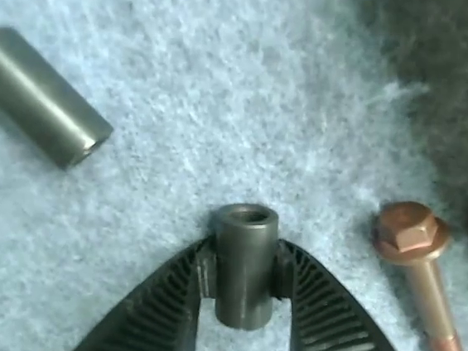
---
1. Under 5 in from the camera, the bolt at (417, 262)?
Yes
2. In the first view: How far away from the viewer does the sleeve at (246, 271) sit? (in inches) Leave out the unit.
4.1
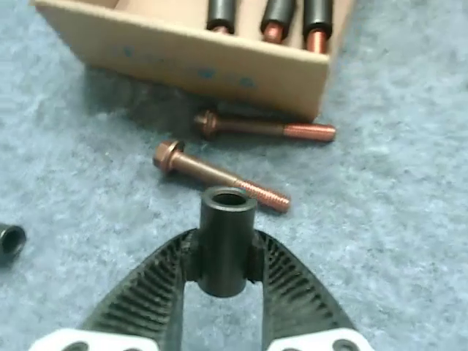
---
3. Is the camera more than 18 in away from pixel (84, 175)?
No
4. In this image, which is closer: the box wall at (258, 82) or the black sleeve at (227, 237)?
black sleeve
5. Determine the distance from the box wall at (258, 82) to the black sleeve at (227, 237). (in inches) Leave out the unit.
3.4
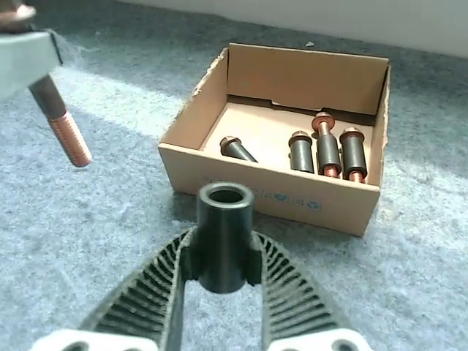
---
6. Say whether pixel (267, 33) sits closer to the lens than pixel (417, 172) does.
No
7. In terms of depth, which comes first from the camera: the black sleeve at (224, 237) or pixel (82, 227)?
black sleeve at (224, 237)
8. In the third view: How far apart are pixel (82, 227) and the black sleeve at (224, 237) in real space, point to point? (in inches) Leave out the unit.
7.5
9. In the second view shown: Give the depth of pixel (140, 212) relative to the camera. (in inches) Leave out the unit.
7.0
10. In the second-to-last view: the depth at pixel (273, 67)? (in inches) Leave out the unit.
5.8
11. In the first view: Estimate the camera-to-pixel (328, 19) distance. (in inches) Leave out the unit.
3.5
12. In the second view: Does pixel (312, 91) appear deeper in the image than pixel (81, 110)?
No
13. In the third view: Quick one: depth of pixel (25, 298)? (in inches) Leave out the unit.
8.6
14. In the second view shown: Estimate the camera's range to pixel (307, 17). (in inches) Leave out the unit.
7.3
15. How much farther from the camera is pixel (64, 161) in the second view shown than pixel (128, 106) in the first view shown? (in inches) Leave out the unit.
3.6
